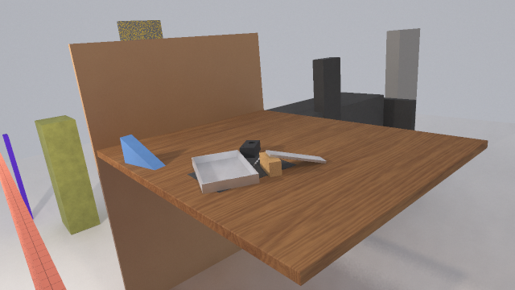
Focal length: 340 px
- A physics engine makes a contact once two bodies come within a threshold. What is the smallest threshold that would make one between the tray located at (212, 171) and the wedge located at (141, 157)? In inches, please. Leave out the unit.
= 4
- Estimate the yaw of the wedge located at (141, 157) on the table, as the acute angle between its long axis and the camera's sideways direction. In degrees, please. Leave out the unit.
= 36
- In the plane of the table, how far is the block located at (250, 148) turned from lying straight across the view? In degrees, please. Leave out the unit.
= 77
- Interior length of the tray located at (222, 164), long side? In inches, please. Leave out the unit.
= 10
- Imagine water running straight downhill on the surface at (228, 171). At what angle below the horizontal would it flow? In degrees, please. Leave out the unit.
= 0
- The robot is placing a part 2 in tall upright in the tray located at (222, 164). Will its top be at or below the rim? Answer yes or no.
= No
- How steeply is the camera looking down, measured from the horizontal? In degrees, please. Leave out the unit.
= 17
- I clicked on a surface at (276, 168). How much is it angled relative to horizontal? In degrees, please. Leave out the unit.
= 90
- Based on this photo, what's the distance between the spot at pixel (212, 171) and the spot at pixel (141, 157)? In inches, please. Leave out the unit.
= 11
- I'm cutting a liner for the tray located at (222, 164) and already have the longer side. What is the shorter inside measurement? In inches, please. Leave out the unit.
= 6
